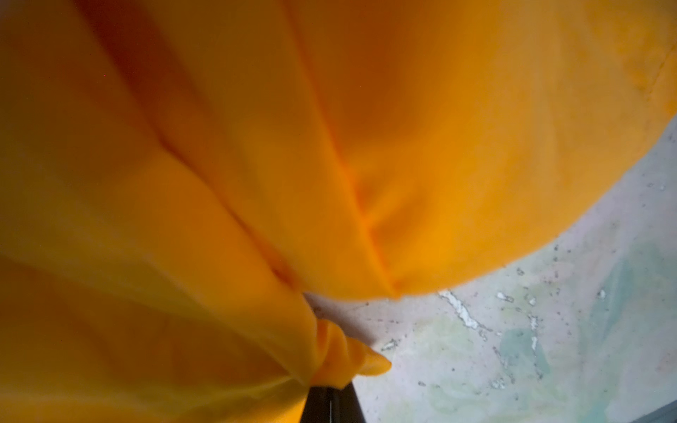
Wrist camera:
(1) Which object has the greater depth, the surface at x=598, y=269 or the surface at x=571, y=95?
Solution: surface at x=598, y=269
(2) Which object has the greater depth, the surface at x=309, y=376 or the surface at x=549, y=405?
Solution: surface at x=549, y=405
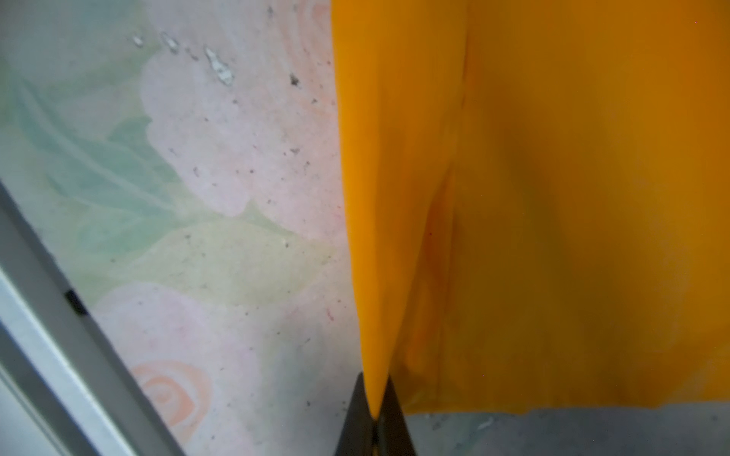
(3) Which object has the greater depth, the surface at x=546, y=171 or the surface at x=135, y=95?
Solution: surface at x=546, y=171
